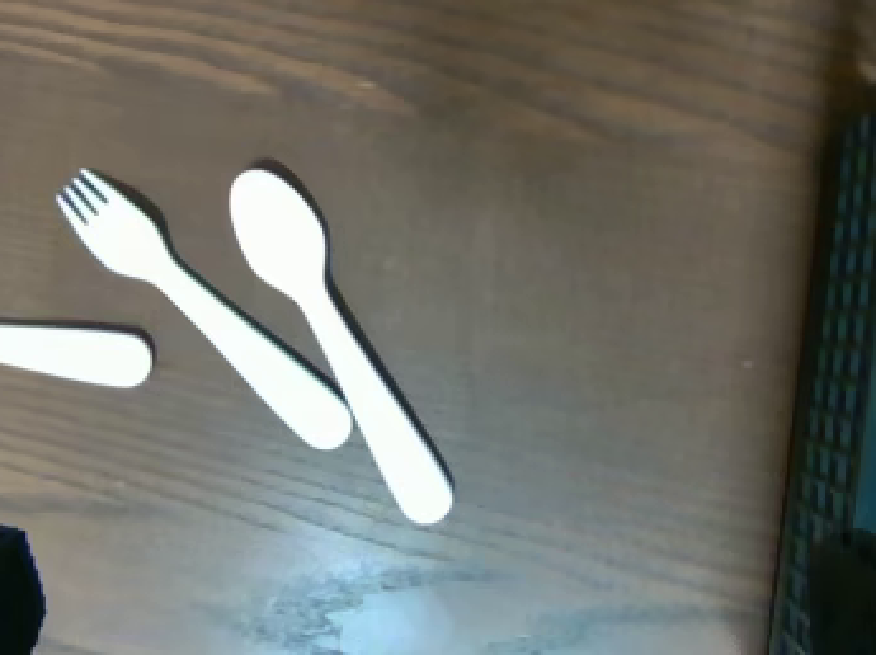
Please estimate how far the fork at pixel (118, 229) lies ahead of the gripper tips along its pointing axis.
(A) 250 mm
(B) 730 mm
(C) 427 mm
A
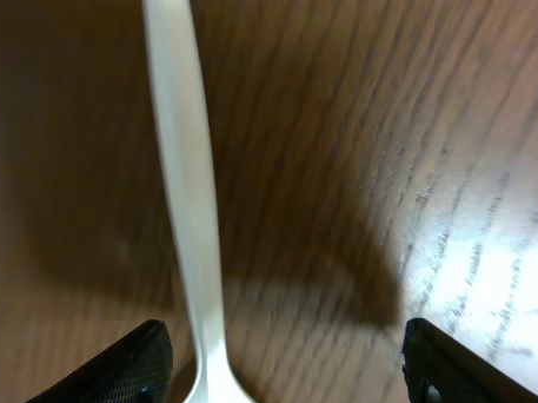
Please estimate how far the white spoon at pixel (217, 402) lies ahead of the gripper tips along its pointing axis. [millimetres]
6 mm
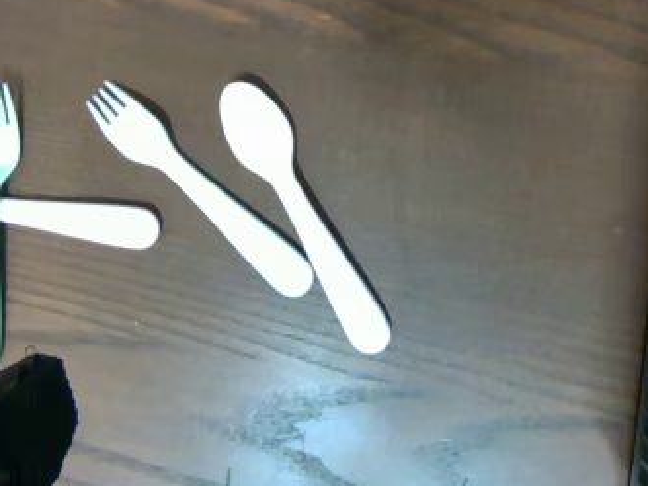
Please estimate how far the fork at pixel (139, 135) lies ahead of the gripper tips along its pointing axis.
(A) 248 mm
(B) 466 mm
A
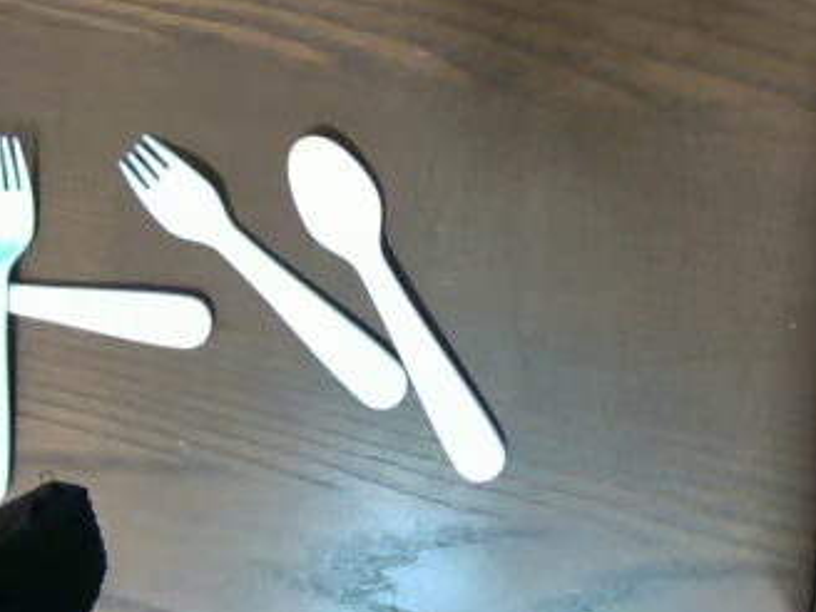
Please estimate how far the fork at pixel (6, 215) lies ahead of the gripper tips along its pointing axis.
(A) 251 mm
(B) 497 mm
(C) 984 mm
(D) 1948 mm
A
